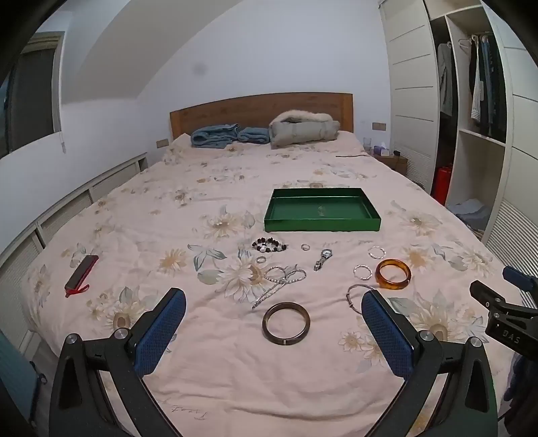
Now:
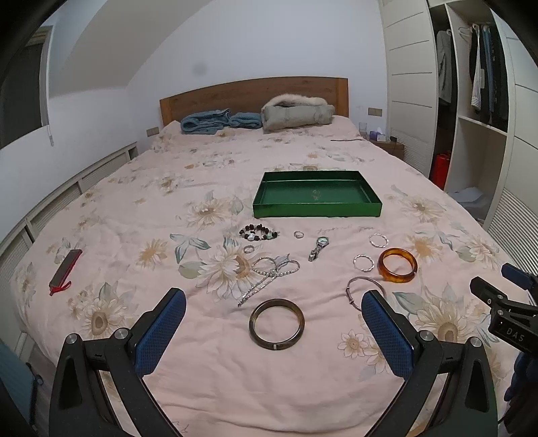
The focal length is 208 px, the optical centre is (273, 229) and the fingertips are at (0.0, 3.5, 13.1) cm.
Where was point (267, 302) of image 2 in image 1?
[278, 305]
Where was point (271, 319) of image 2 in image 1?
[281, 320]
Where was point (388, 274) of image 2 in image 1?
[384, 282]
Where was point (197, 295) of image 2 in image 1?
[215, 299]
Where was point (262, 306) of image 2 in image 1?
[273, 308]
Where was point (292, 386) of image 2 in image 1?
[299, 375]
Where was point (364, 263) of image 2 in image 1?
[363, 272]
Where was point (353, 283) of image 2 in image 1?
[353, 290]
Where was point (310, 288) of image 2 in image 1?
[315, 294]
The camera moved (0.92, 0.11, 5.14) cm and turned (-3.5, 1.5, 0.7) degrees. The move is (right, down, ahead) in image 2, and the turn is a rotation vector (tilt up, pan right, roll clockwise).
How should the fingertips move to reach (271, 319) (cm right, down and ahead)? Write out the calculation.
In image 1: (281, 320)
Lens distortion: too large to triangulate
Depth by eye ≈ 26.8 cm
Right of the camera ≈ -0.3 cm
Down from the camera ≈ 12.5 cm
Offset = (right, down, depth) - fingertips = (-0.3, 12.5, 26.8) - (0.0, 3.5, 13.1) = (-0.3, 9.0, 13.7) cm
If I closed now, would that point be between the fingertips? no
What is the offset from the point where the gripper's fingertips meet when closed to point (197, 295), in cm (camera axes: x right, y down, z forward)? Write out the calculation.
In image 1: (215, 299)
Lens distortion: too large to triangulate
Depth by eye ≈ 29.7 cm
Right of the camera ≈ -12.0 cm
Down from the camera ≈ 10.4 cm
Offset = (right, down, depth) - fingertips = (-12.0, 10.4, 29.7) - (0.0, 3.5, 13.1) = (-12.0, 6.9, 16.6) cm
If I closed now, would that point be between the fingertips? no
